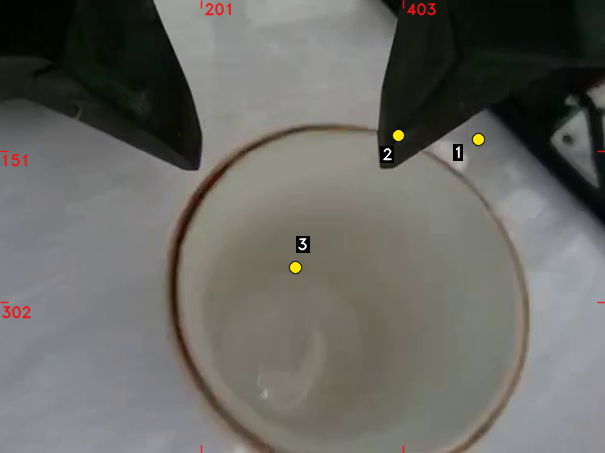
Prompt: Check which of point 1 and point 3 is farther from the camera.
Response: point 1

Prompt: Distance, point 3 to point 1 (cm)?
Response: 17.6

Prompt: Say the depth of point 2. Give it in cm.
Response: 8.2

